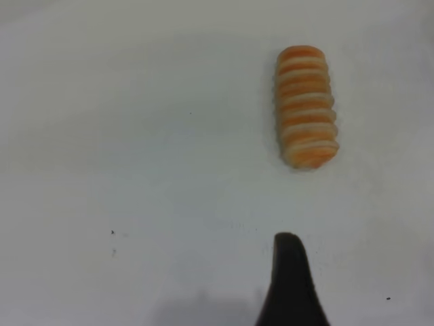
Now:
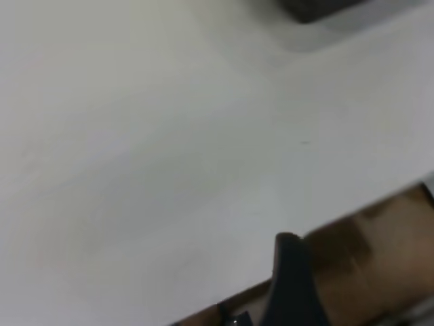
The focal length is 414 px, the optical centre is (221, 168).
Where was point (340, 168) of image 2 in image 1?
out of view
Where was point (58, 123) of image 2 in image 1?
[143, 216]
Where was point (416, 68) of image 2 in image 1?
out of view
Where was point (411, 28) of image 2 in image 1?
out of view
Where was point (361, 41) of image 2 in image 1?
out of view
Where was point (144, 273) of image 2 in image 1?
out of view
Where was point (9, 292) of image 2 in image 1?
out of view
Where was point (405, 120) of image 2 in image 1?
out of view
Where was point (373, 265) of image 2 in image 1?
out of view
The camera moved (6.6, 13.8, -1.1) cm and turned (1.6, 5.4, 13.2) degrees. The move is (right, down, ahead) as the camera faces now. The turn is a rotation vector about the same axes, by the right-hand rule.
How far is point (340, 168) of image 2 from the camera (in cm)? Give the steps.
In image 1: out of view, so can't triangulate
Depth by eye ≈ 43.8 cm
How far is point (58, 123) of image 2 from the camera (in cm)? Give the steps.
In image 1: (143, 216)
Lens distortion: small
With the camera's turn undone = (143, 216) rotated by (-1.6, -5.4, -13.2) degrees = (117, 250)
Shift in y = 250 − 123 = 127 px
Pixels from centre = 250 − 168 = 82 px
Depth = (focal length × move down − pixels from centre × move ahead) ÷ shift = (414 × 13.8 − 82 × (-1.1)) ÷ 127 = (5713.2 − (-90.2)) ÷ 127 = 5803.4 ÷ 127 = 45.7 cm
